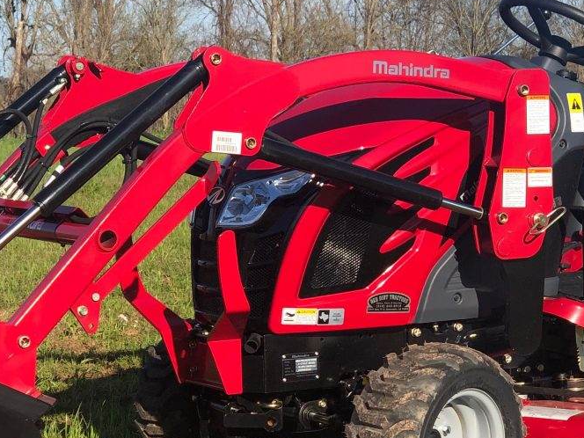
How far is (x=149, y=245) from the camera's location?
156 inches

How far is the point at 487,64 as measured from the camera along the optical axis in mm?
4391

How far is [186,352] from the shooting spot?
452cm

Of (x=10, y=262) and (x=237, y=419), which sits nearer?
(x=237, y=419)

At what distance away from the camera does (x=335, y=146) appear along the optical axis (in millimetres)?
4521

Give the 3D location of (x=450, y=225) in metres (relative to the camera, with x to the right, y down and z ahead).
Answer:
(0.57, 0.02, 4.45)

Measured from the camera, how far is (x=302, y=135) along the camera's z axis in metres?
4.57

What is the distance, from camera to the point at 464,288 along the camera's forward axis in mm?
4490

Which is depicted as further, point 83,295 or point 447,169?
point 447,169

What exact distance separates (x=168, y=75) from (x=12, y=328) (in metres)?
1.22

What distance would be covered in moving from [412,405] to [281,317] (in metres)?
0.55

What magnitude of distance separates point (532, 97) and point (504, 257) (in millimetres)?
573

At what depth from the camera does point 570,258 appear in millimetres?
5178

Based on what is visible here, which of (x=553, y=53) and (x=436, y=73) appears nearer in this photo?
(x=436, y=73)

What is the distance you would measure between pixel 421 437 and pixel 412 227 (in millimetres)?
783

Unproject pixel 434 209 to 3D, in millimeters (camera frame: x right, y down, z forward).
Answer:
(503, -33, 4386)

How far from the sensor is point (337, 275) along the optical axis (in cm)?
431

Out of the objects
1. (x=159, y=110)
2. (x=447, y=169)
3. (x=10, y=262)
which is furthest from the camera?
(x=10, y=262)

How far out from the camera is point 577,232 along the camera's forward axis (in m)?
5.26

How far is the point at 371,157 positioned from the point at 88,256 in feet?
3.76

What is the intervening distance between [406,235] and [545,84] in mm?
731

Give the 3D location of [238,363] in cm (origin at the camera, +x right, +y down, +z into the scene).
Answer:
(-18, 50, 435)

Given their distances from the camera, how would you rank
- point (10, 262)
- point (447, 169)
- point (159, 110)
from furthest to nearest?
point (10, 262) > point (447, 169) > point (159, 110)
